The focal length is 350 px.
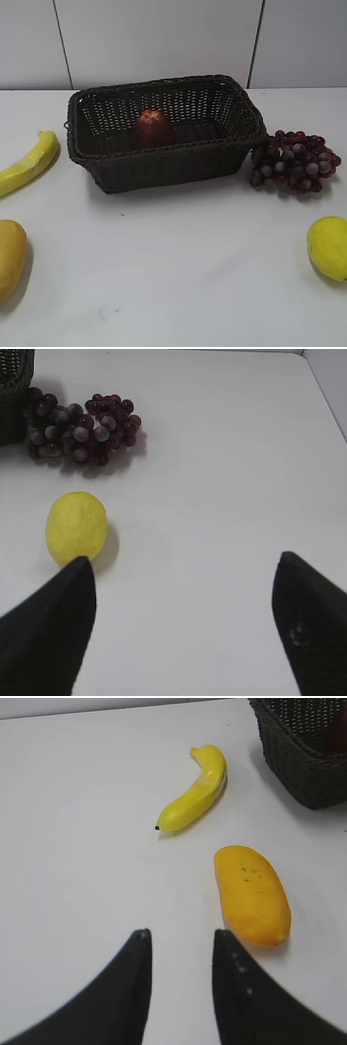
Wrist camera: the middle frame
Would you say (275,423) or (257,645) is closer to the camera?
(257,645)

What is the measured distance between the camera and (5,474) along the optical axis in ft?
1.452

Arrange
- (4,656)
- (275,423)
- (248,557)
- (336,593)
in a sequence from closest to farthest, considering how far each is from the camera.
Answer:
(4,656)
(336,593)
(248,557)
(275,423)

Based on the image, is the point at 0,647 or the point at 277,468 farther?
the point at 277,468

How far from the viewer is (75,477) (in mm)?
444

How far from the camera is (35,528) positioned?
398 millimetres

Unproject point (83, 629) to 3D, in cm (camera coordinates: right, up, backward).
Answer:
(-2.7, -3.2, -11.0)

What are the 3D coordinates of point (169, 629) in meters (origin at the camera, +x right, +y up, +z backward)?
(-0.003, -0.100, -0.335)

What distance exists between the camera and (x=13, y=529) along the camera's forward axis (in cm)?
39.6

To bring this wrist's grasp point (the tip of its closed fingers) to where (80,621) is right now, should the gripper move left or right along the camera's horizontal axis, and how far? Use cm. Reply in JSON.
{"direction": "left", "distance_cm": 3.2}

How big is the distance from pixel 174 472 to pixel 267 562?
16.5 centimetres

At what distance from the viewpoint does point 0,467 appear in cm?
45.0

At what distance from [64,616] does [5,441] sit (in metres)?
0.431

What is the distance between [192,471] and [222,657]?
23.2 centimetres

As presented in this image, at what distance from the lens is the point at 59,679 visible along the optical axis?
9.2cm

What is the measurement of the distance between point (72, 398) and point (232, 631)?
409 millimetres

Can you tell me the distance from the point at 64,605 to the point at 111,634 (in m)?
0.253

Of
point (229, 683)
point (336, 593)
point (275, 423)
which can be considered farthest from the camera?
point (275, 423)

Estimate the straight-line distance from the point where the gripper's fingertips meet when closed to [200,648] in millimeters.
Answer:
225

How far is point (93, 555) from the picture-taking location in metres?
0.347

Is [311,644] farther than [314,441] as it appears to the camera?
No

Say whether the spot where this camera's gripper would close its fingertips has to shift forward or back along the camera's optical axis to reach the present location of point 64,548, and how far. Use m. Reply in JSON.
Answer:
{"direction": "forward", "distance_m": 0.207}

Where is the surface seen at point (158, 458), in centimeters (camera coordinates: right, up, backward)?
(-2.0, 8.5, -46.9)

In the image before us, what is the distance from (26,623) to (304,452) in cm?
47.3

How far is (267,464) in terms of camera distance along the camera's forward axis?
0.469 m

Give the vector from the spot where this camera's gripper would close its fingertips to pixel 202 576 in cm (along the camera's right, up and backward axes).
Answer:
(2.5, -3.5, -24.7)

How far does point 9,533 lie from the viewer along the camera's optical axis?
0.393m
